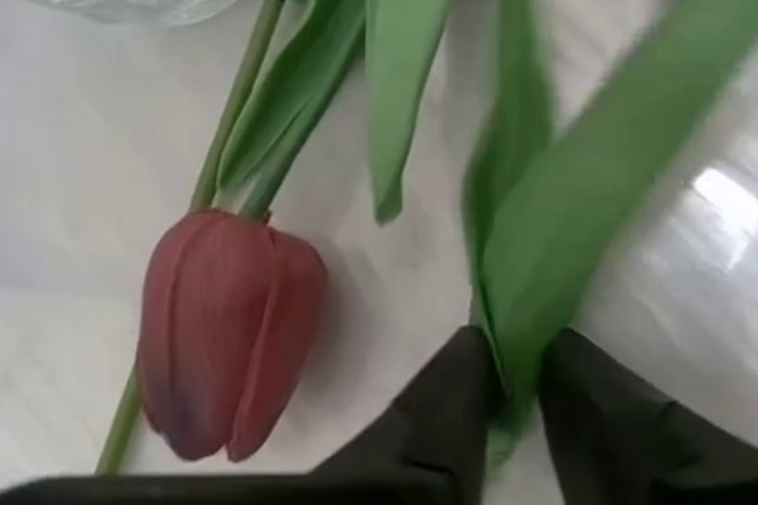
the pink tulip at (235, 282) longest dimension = 4.1 cm
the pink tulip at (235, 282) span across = 2.8 cm
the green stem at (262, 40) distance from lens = 12.9 cm
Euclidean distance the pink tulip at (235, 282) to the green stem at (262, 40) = 6.0 cm
